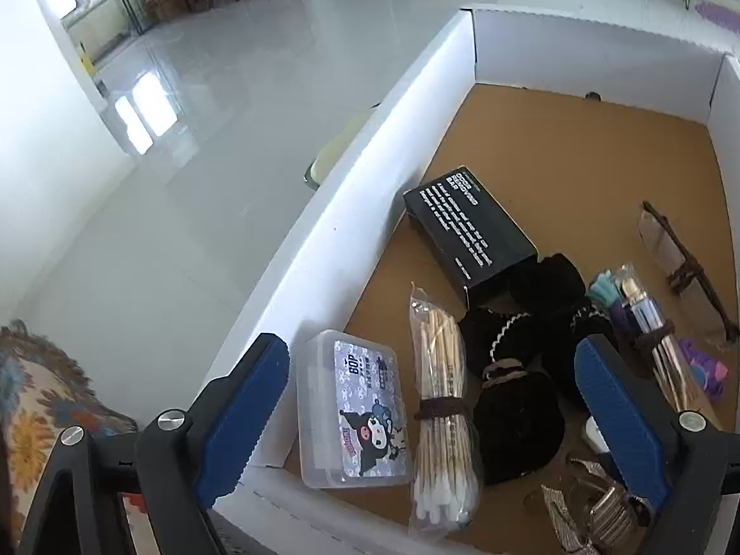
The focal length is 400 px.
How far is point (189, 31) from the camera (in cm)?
293.1
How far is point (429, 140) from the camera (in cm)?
37.3
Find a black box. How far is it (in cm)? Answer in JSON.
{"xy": [475, 239], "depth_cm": 24.7}
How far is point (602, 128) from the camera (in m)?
0.387
